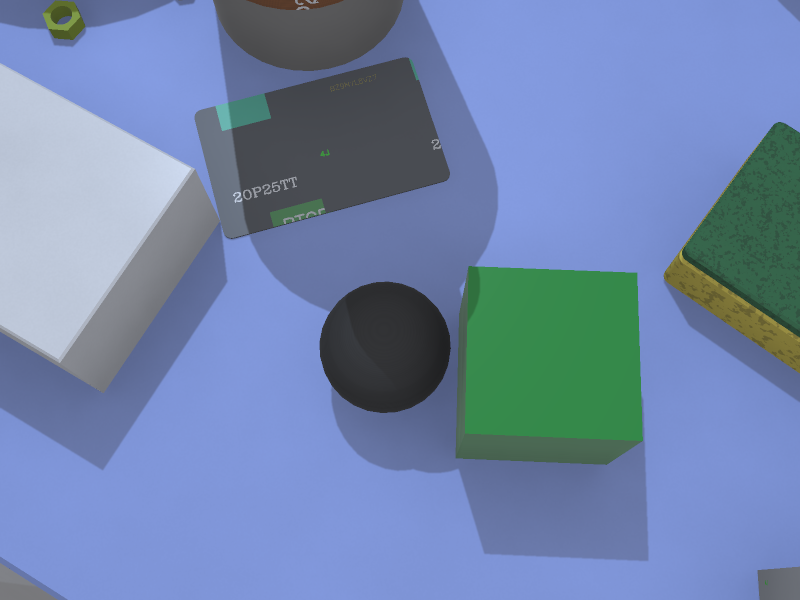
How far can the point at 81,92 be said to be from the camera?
36.6 cm

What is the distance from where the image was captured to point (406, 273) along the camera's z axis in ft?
1.128

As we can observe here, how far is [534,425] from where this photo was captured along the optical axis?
276mm

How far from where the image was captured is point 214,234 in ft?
1.143

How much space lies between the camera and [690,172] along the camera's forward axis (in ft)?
1.165

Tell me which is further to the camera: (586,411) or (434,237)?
(434,237)

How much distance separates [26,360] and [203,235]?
0.246 feet

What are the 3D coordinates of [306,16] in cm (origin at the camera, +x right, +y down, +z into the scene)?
(-3.3, -9.9, 33.4)

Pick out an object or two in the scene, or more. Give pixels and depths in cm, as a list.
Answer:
- cube (548,366): 28.1 cm
- nut (61,12): 37.3 cm

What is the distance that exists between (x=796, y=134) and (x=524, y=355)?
0.130 m

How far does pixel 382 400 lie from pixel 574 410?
60 millimetres

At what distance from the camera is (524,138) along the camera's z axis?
360mm

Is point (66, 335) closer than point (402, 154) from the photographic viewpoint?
Yes

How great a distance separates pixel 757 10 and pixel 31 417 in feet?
1.022

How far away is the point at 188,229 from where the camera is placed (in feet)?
1.071

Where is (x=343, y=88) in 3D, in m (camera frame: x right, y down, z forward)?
(-0.022, -0.081, 0.365)

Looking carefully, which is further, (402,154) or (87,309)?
(402,154)

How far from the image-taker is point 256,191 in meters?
0.352
